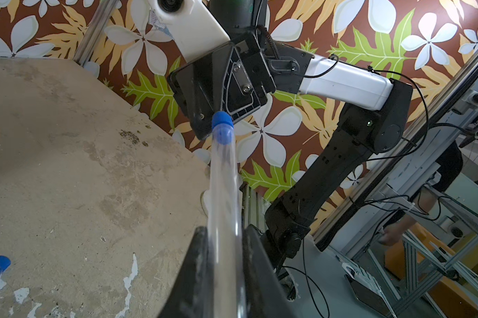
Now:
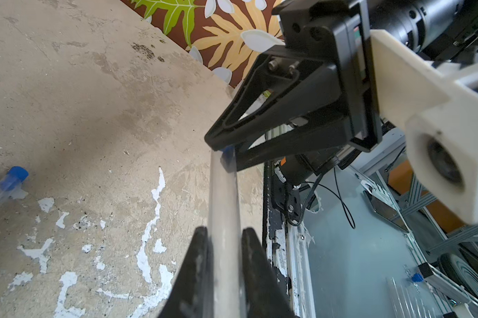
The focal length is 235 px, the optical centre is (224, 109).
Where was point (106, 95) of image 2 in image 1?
[90, 182]
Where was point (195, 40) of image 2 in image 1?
[178, 124]
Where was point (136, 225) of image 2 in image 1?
[105, 317]
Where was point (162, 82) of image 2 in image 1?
[144, 166]
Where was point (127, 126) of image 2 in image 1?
[107, 212]
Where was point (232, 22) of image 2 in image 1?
hidden
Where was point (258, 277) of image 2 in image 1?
on the gripper
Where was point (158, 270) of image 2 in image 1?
out of view
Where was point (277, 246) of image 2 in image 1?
out of view
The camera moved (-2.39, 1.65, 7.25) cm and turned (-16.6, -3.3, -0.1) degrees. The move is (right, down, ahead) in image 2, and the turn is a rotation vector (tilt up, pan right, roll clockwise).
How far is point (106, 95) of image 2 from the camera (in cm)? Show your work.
In image 1: (90, 182)
Lens distortion: small, but non-square pixels can throw off triangulation
Depth by eye ≈ 39.2 cm
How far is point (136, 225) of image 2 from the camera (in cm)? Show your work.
In image 1: (105, 317)
Lens distortion: small, but non-square pixels can throw off triangulation
Depth by eye ≈ 28.1 cm
